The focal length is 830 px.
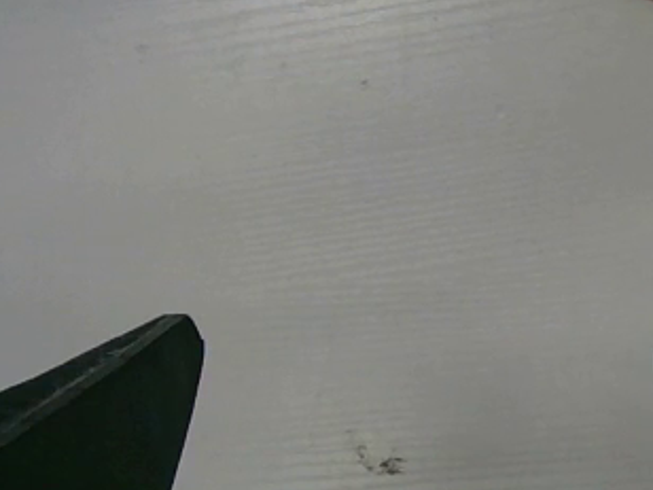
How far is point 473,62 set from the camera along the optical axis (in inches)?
10.40

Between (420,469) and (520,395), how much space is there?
4.3cm

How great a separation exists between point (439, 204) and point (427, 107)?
32 millimetres

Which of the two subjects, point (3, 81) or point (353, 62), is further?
point (3, 81)

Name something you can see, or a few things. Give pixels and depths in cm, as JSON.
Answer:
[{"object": "worktop", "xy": [319, 102], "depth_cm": 27.6}]

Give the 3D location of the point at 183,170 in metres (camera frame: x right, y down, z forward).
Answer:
(-0.047, -0.025, 0.288)

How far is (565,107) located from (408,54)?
2.11 inches

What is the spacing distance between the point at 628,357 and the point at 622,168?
62 millimetres

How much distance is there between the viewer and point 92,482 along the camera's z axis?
114mm

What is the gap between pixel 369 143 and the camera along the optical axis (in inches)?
10.79

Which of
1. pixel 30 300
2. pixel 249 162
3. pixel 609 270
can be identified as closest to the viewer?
pixel 609 270

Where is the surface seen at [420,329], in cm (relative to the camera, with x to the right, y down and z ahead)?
(3.2, 2.8, 27.7)

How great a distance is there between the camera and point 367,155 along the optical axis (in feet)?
0.901

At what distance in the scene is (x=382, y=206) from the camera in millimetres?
275

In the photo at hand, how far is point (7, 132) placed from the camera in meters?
0.300

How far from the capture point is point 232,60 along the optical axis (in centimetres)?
28.1

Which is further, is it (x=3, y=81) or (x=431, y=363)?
(x=3, y=81)

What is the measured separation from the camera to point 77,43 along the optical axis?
0.957 ft
